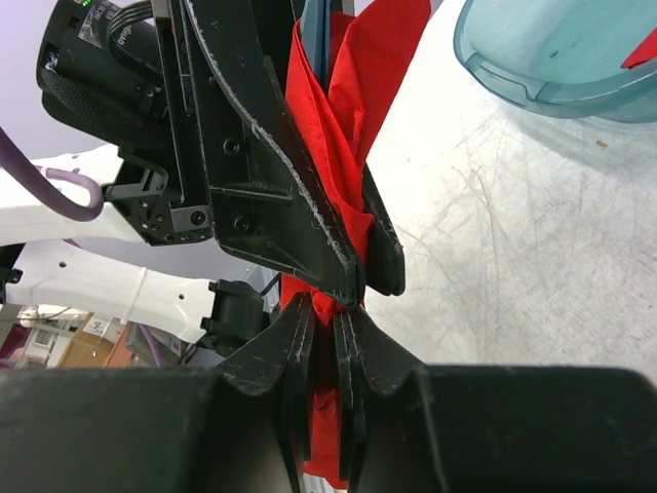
How far apart are the spot at [79, 98] and the spot at [429, 107] in real space, point to point in meters? Leave out the unit.
0.435
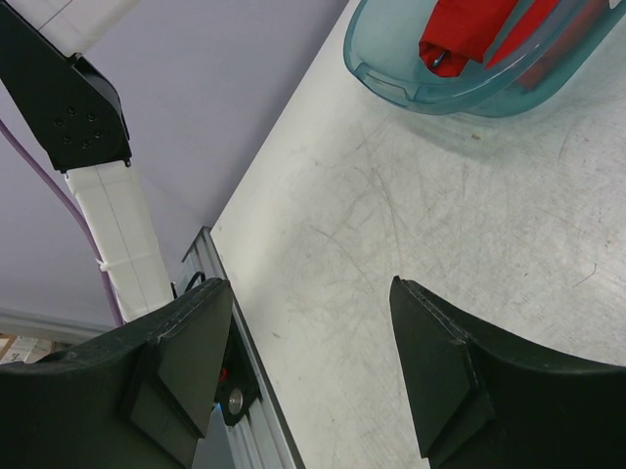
How far apart are the spot at [33, 302] and the spot at [380, 444] in real space, point to point in meters? Leave out the unit.
0.687
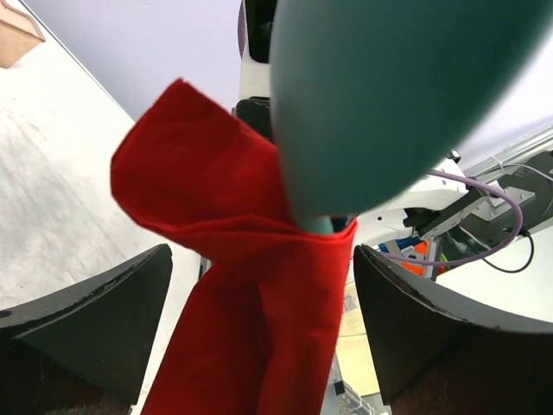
How far apart are the spot at [34, 60] and the spot at [267, 170] in real space, point to point in meters? Leave out the unit.
0.581
